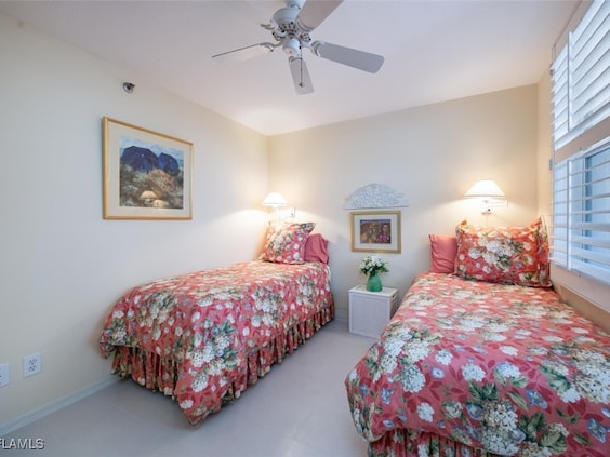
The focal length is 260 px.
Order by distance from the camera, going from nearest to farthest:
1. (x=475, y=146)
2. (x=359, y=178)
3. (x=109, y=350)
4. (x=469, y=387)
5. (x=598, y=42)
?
(x=469, y=387), (x=598, y=42), (x=109, y=350), (x=475, y=146), (x=359, y=178)

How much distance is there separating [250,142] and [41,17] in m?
1.99

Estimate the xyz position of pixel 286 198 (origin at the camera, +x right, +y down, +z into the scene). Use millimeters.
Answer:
(-253, -422, 3591)

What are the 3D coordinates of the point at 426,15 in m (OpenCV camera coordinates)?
(0.73, -1.28, 1.51)

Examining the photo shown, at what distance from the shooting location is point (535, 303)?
5.01 feet

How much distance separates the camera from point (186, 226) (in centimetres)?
263

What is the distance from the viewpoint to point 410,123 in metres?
2.77

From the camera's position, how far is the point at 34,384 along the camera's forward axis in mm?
1692

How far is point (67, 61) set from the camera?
1844mm

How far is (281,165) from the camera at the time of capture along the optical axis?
360cm

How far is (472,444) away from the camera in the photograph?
897mm

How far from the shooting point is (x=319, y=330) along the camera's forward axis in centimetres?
289

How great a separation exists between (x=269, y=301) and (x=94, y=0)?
2156 mm

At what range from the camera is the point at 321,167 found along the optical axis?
3.30m

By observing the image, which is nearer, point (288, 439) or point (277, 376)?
point (288, 439)

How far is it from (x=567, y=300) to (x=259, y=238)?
304cm

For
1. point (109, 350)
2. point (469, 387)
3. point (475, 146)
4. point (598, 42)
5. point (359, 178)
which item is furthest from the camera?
point (359, 178)

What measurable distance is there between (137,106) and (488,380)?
292 cm

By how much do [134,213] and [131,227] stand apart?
0.12 meters

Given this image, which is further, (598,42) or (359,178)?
(359,178)

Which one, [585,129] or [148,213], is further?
[148,213]

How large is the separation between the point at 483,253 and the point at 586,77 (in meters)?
1.28

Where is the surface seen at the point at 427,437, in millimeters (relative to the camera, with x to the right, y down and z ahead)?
(515, 871, 1051)
